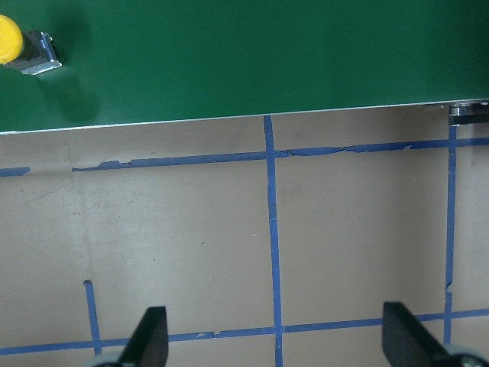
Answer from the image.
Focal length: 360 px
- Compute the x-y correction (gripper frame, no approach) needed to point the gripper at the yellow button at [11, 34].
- 20.9 cm left, 16.6 cm up
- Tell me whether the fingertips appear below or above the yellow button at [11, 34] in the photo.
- below
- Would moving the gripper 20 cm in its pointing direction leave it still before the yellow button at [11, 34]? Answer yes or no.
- no
